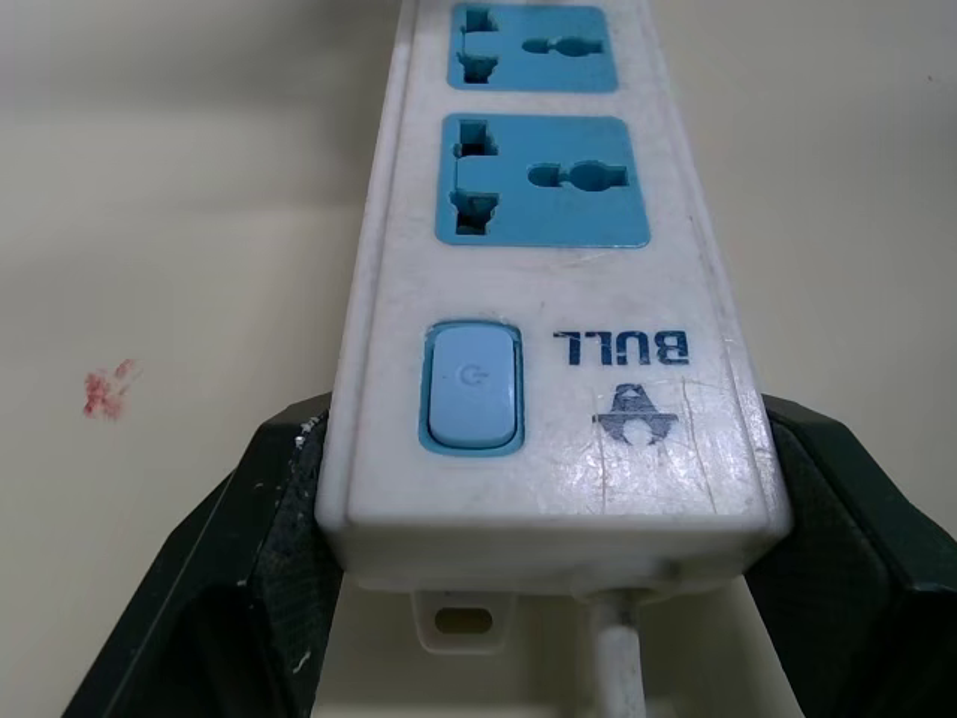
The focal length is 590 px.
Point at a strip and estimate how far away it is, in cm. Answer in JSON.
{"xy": [548, 299], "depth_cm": 8.4}
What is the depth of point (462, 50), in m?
0.12
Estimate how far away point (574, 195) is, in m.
0.10
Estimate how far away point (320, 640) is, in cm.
7.2
